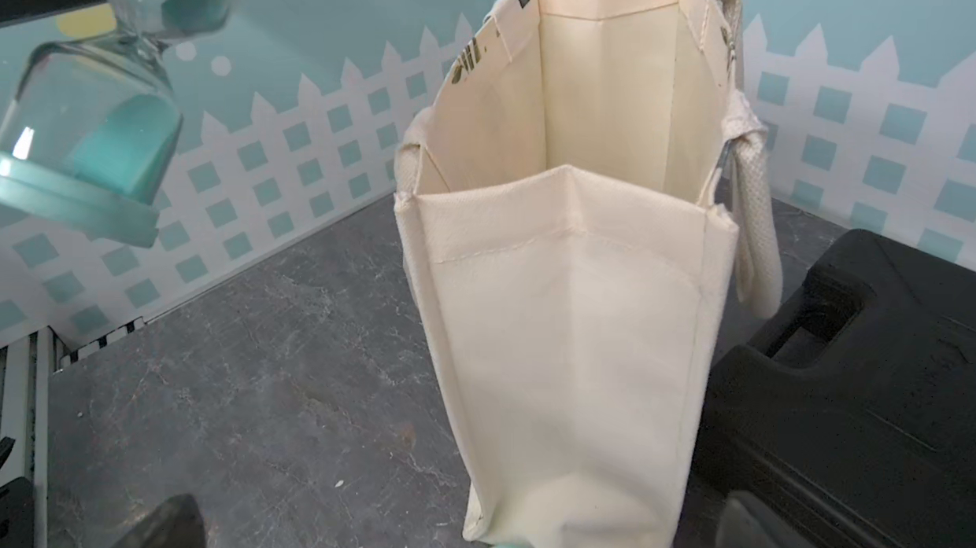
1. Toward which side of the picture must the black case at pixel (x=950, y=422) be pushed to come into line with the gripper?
left
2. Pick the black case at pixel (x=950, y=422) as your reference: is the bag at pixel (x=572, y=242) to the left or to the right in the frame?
left
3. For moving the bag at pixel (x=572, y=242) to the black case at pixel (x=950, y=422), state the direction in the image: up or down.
down
